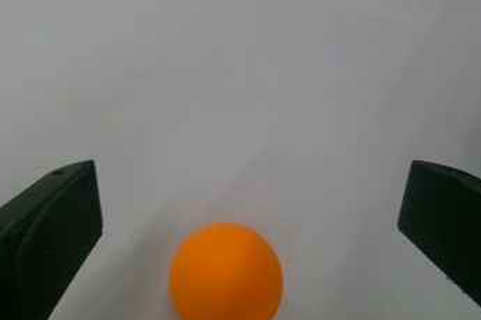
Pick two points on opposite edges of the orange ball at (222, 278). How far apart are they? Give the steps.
Physical size ≈ 3.8 cm
Edges: (169, 278), (282, 278)
Apparent size = 282 − 169 = 113 px
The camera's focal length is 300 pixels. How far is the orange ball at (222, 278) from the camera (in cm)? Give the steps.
Distance = focal length × physical size ÷ apparent size = 300 × 3.8 ÷ 113 = 10.1 cm
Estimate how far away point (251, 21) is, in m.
0.22
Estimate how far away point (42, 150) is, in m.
0.14
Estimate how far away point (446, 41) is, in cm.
23.8
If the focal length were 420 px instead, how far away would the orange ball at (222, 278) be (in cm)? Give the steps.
Distance = focal length × physical size ÷ apparent size = 420 × 3.8 ÷ 113 = 14.1 cm
